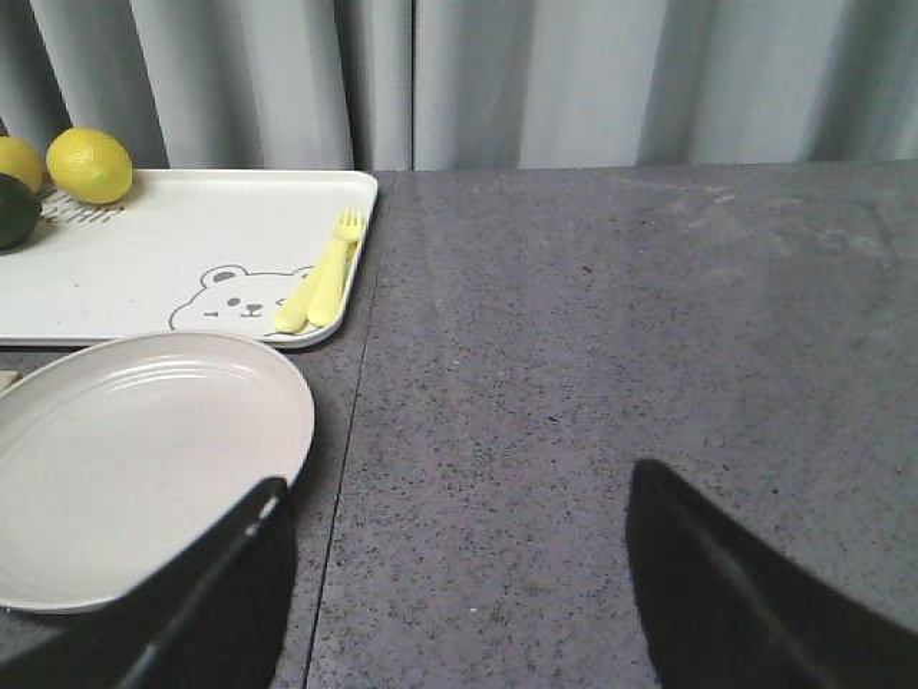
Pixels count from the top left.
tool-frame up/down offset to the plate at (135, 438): Down by 14 cm.
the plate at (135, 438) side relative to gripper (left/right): Left.
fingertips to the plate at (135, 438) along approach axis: 28 cm.
